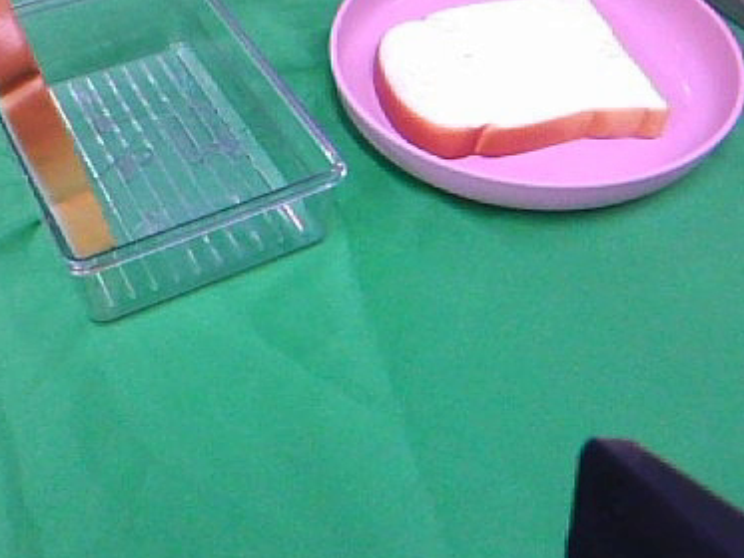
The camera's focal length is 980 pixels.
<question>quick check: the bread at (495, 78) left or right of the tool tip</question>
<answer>The bread at (495, 78)? right.</answer>
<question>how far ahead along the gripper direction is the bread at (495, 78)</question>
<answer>40.6 centimeters along the approach axis.</answer>
